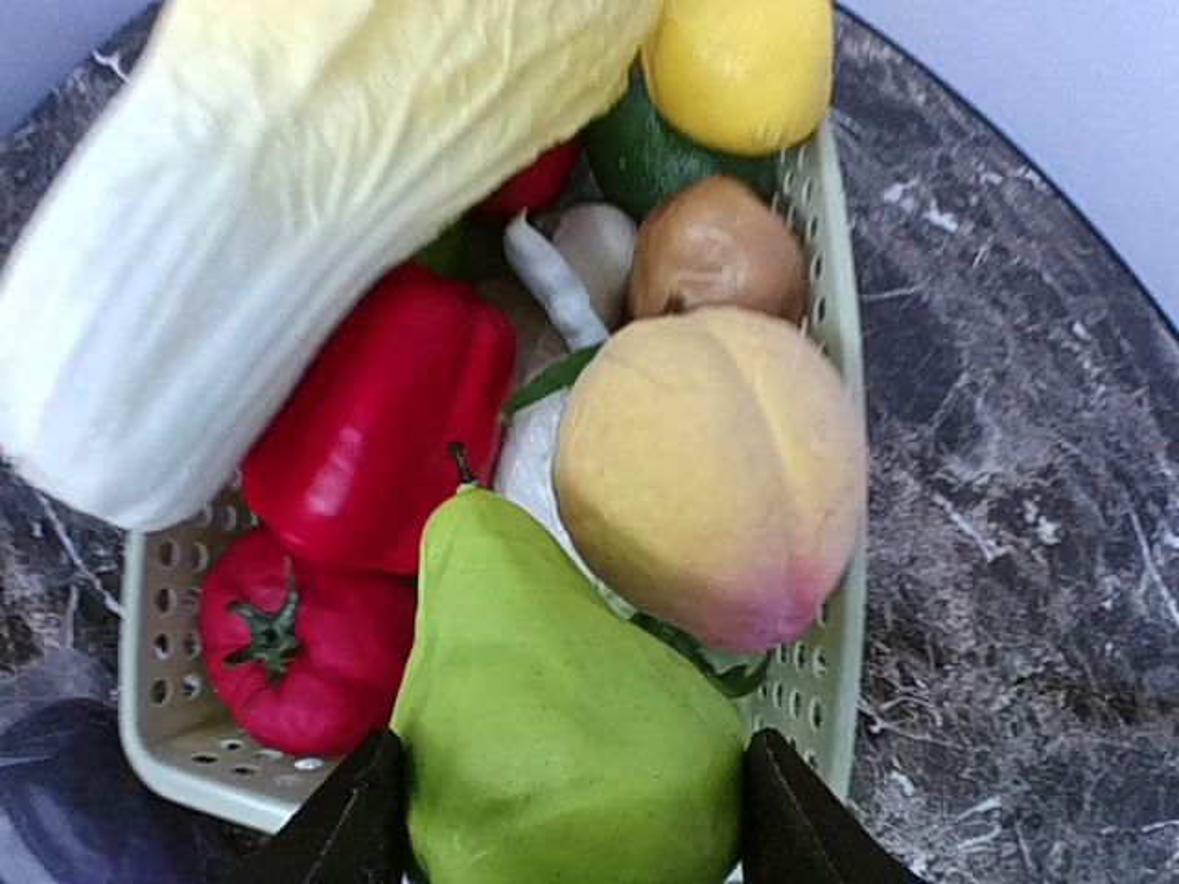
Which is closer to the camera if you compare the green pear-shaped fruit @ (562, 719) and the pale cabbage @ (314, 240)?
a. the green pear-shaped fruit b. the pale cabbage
a. the green pear-shaped fruit
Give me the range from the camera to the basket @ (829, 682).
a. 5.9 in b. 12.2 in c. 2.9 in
a. 5.9 in
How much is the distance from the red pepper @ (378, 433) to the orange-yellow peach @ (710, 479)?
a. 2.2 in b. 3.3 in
b. 3.3 in
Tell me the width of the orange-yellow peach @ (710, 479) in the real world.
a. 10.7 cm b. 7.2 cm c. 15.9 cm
b. 7.2 cm
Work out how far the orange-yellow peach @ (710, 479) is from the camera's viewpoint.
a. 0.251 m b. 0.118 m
b. 0.118 m
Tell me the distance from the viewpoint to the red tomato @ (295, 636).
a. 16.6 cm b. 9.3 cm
a. 16.6 cm
